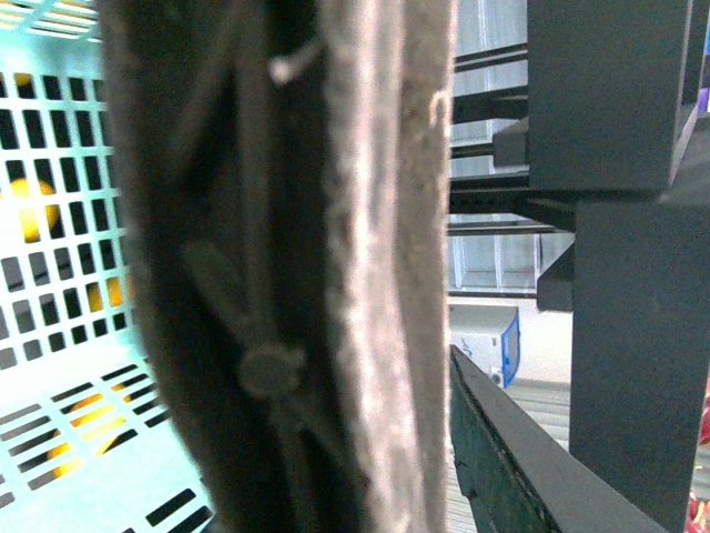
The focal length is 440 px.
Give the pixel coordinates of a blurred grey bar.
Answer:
(301,278)

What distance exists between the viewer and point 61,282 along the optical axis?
0.270m

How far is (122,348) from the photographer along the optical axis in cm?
30.2

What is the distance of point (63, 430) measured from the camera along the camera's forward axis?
0.248 meters

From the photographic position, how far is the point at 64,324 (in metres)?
0.275

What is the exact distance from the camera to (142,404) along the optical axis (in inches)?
10.50

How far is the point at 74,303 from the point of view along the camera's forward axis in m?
0.281

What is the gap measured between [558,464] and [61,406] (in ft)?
0.981

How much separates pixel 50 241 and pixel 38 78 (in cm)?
9.3

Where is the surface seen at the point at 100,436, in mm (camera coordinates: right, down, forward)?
(-155, 106, 247)

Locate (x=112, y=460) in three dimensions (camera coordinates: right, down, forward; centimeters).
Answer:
(-14.1, 11.4, 23.6)

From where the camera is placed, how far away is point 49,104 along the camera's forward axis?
9.85 inches

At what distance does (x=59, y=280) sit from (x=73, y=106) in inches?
4.21

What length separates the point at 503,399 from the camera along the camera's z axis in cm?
7.9

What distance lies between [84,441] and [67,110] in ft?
0.639
